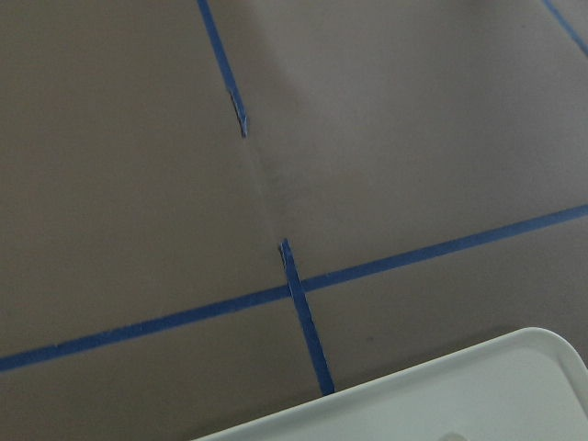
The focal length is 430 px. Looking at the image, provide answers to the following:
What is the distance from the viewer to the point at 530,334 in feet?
1.044

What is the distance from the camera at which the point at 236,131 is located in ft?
1.226

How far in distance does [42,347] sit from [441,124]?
0.372m

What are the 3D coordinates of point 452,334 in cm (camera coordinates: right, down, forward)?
(11.7, 8.3, 31.6)

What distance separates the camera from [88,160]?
348 mm

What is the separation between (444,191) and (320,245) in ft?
0.401

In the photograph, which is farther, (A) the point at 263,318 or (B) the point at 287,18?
(B) the point at 287,18

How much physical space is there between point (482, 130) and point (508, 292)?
0.516ft

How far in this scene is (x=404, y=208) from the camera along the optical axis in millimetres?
358

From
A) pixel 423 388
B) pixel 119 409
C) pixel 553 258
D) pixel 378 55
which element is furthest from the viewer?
pixel 378 55

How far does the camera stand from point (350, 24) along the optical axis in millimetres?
443

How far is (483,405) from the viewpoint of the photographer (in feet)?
0.970

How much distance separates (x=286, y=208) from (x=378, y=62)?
0.190 meters

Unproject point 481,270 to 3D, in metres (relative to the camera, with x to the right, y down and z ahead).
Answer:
(0.149, 0.038, 0.341)

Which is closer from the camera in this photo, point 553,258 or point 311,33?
point 553,258

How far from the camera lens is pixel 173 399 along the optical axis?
0.280 meters

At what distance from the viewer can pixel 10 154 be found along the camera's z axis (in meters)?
0.343

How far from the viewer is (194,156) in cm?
35.9

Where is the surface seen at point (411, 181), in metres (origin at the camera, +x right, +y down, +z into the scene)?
(0.101, -0.036, 0.370)

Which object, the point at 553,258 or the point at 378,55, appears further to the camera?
the point at 378,55

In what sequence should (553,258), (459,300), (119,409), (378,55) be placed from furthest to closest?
(378,55)
(553,258)
(459,300)
(119,409)

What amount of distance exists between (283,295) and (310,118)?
0.548ft

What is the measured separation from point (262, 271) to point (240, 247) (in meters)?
0.026
